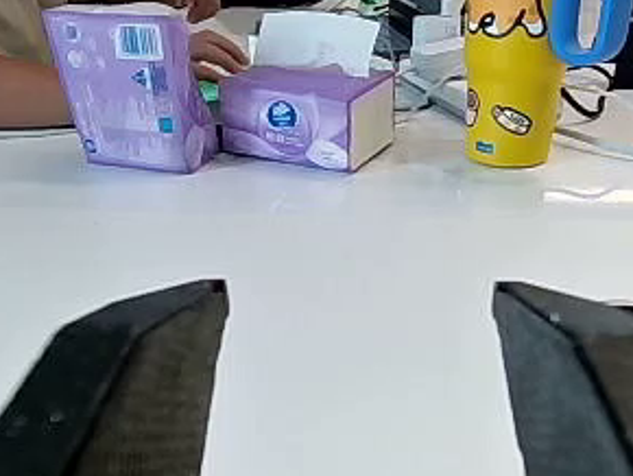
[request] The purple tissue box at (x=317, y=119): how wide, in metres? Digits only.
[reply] 0.074
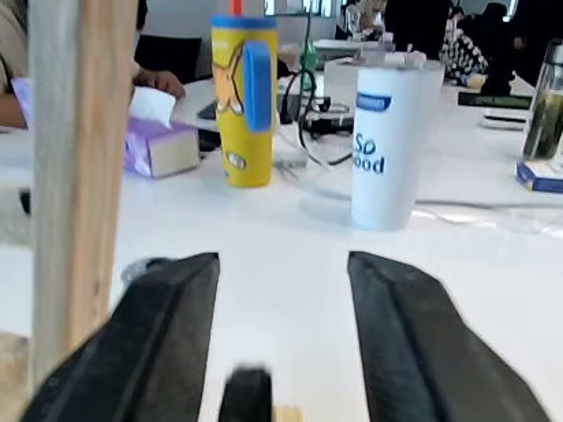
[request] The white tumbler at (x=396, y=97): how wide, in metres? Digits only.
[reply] 0.073
